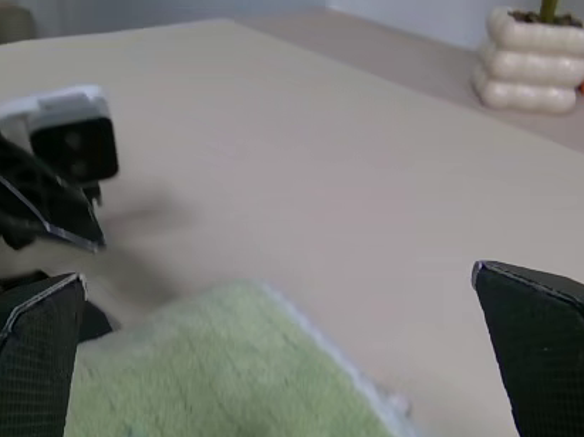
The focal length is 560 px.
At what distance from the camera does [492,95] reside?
573 millimetres

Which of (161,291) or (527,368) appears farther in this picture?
(161,291)

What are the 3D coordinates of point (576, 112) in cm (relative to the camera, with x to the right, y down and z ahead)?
(27.6, -10.3, 58.8)

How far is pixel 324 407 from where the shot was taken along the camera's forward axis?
0.22m

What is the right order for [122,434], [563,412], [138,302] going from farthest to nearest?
[138,302]
[122,434]
[563,412]

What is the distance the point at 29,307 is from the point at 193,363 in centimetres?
16.2

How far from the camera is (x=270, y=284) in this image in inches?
11.33

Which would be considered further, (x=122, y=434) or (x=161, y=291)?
(x=161, y=291)

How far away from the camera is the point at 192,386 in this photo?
0.22m

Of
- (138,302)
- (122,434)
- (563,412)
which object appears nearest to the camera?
(563,412)

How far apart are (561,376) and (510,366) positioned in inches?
0.53

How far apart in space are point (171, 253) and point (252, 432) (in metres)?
0.13

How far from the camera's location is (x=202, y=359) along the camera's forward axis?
0.765 ft

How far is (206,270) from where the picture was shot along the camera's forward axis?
294 mm

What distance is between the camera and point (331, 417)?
8.43 inches

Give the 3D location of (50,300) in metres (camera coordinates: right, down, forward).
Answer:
(-0.037, 0.012, 0.083)

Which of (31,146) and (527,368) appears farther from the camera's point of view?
(31,146)

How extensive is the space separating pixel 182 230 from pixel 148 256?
0.03 m

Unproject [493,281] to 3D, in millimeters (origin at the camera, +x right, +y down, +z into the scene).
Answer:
(34, 11, 99)

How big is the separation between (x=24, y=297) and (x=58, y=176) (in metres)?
0.13

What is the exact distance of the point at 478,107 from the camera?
0.57 metres

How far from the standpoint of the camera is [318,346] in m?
0.25

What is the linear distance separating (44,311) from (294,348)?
0.18m
